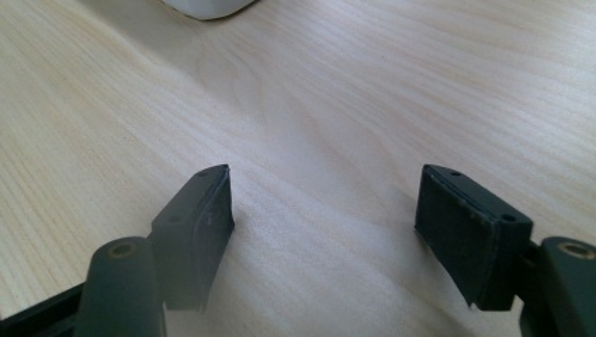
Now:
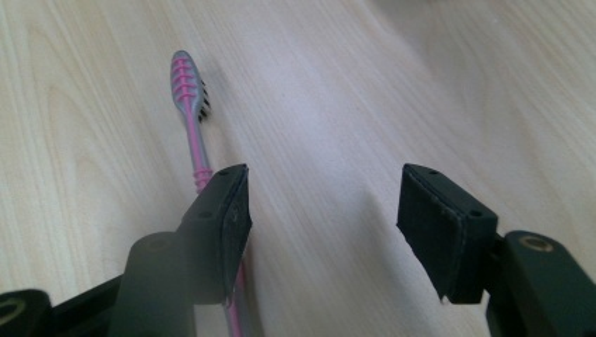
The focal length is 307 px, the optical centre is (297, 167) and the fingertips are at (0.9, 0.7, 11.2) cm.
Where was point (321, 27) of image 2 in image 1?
[87, 75]
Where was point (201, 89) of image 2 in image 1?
out of view
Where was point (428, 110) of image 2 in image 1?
[202, 119]
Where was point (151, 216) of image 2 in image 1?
out of view
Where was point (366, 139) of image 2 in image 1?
[133, 165]
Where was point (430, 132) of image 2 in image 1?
[206, 139]
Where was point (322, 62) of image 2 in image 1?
[86, 104]
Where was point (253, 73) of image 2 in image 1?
[2, 133]
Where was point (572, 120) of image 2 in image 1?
[345, 92]
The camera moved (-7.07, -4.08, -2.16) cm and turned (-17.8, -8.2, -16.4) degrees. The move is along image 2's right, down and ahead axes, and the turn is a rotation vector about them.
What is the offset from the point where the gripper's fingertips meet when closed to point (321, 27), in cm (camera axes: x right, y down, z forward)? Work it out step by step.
Match in image 1: (87, 75)
Lens distortion: small
Without the rotation = (87, 75) rotated by (17.8, 8.2, 16.4) degrees = (165, -88)
Shift in x = 165 - 321 = -156 px
Pixels from centre = 165 - 297 = -132 px
Depth = (focal length * move right - pixels from centre * move ahead) / shift = (307 * (-7.07) - (-132) * (-2.16)) / (-156) = (-2170.49 - 285.12) / (-156) = -2455.61 / (-156) = 15.7 cm
Right of the camera = (x - centre x) * depth / focal length = (321 - 297) * 15.7 / 307 = 1.2 cm
Down from the camera = (y - centre y) * depth / focal length = (27 - 167) * 15.7 / 307 = -7.2 cm
Offset = (right, down, depth) - fingertips = (1.2, -7.2, 15.7) - (0.9, 0.7, 11.2) = (0.3, -7.9, 4.5) cm
If I closed now, would that point be between the fingertips? no
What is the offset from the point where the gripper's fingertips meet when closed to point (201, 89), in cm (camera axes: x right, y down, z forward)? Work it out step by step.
Match in image 1: out of view, so can't triangulate
Depth ~ 13.3 cm
Right of the camera = (x - centre x) * depth / focal length = (201 - 297) * 13.3 / 307 = -4.2 cm
Down from the camera = (y - centre y) * depth / focal length = (89 - 167) * 13.3 / 307 = -3.4 cm
Offset = (right, down, depth) - fingertips = (-4.2, -3.4, 13.3) - (0.9, 0.7, 11.2) = (-5.1, -4.1, 2.1) cm
If I closed now, would that point be between the fingertips? no
